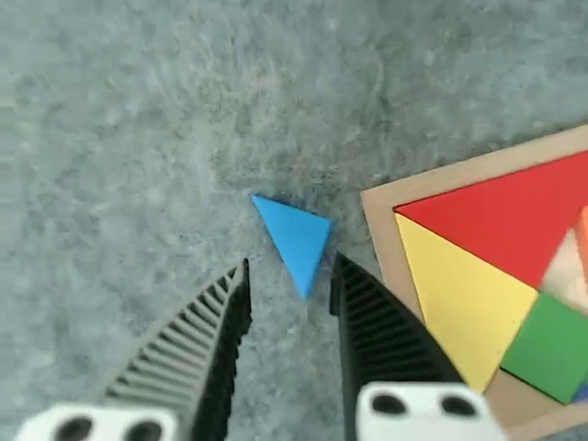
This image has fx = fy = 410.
What depth does the camera see the point at (94, 338) at (m)? Round it. -> approximately 0.17 meters
Say the depth of the blue triangle at pixel (297, 237). Use m. Round it. -> approximately 0.17 meters
How far into the scene is the point at (554, 284), counting from the camera (m)? Round it. -> approximately 0.18 meters
Quick one: depth of the point at (240, 106) (m)? Round it. -> approximately 0.18 meters
Check whether the distance from the camera to the tray at pixel (379, 232) is below 0.085 meters. (yes/no) -> no
How far does the camera sit from the point at (405, 273) (m)? Round it. -> approximately 0.17 meters
Is the point at (512, 324) in excess of 0.1 meters from the lens? (yes/no) -> yes
Roughly how far is the point at (360, 134) from the tray at pixel (379, 232) in the actual scene (m)? Round it. -> approximately 0.04 meters
